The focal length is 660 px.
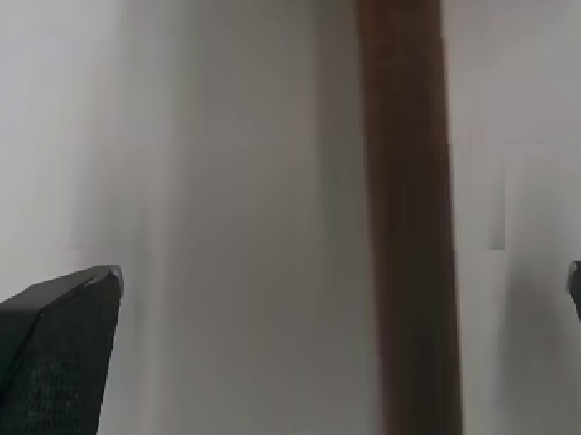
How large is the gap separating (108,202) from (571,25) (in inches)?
4.27

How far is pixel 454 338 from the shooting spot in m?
0.099

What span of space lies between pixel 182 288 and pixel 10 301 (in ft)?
0.238

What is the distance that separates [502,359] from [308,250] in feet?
0.151

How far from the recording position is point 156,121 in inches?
5.99

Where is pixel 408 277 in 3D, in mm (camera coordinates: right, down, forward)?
(16, 8, 89)

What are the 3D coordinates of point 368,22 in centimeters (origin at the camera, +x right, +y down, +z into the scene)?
(1.1, -2.7, 8.9)

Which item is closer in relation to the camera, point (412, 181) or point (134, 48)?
point (412, 181)

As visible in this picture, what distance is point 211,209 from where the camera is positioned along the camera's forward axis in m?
0.149

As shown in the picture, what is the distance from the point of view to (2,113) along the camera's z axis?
0.530 feet

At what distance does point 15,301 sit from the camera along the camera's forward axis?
7.8cm

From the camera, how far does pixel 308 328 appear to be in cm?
14.2

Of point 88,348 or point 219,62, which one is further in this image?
point 219,62

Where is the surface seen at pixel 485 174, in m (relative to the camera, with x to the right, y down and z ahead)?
(0.041, -0.009, 0.136)

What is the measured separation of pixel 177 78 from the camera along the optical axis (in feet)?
0.495

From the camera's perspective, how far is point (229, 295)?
0.147 m

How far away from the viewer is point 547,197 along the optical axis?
0.437 feet

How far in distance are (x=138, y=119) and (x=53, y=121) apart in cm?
2.2

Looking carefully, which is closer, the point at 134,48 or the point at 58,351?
the point at 58,351

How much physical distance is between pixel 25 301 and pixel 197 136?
0.078 metres
